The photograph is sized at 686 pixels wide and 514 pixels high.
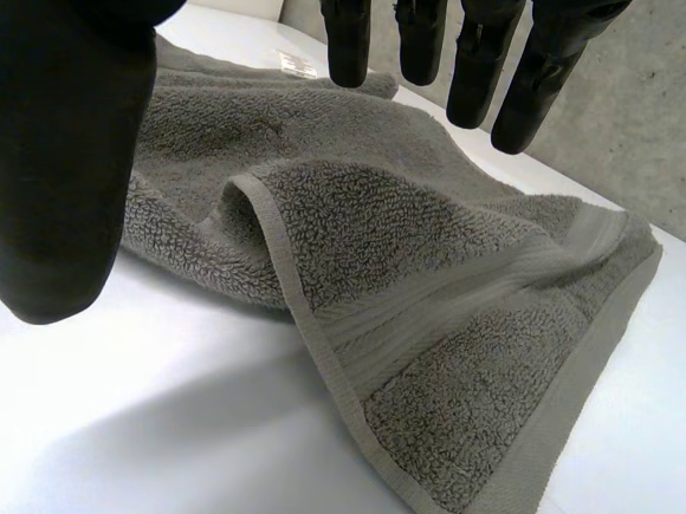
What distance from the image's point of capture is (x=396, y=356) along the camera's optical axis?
0.20 metres

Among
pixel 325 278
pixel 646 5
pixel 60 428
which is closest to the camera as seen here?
pixel 60 428

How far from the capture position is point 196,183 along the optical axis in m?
0.26

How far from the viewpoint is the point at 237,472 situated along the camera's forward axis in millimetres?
145

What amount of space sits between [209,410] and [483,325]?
0.14 metres

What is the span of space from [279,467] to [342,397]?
3.4 centimetres

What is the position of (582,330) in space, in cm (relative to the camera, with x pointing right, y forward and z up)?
(14.0, 27.6, -4.3)

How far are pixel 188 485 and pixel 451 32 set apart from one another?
75.9 centimetres

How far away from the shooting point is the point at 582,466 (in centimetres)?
20.2

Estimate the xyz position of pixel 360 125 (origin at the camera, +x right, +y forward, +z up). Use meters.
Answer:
(0.013, 0.353, 0.100)

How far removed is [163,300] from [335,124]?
0.20 m

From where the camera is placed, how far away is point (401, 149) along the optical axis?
0.38 meters

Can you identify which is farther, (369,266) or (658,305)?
(658,305)

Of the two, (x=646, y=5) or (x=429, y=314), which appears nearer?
(x=429, y=314)

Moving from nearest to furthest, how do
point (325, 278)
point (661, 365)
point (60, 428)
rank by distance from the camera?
point (60, 428) → point (325, 278) → point (661, 365)

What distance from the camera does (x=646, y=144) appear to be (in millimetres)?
594

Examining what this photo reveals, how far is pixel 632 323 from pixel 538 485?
198 mm

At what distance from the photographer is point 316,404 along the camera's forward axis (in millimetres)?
175

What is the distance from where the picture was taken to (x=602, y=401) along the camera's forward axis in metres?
0.24

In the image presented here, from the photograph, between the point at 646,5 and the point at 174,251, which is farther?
the point at 646,5

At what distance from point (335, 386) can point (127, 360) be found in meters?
0.08

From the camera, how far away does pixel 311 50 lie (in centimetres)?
78.8

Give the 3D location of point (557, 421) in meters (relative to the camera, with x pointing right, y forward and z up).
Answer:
(0.096, 0.211, -0.074)
